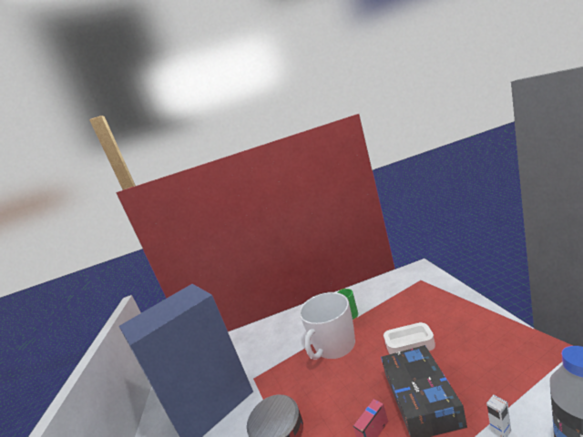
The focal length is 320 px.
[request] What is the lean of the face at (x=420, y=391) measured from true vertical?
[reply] Approx. 90°
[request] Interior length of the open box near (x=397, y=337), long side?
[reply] Approx. 0.066 m
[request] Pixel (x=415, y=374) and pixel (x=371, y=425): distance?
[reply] Approx. 0.101 m
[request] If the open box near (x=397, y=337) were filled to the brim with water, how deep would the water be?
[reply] Approx. 0.015 m
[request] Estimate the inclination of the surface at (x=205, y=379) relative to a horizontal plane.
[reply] Approx. 90°
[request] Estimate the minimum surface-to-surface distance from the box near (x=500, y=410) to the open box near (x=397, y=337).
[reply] Approx. 0.152 m
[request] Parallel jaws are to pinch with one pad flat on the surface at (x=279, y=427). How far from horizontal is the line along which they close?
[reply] Approx. 90°
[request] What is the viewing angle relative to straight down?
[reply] Approx. 73°
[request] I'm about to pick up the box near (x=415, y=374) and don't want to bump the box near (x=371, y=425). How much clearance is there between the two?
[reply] Approx. 0.021 m
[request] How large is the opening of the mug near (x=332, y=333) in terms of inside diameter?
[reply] Approx. 0.094 m
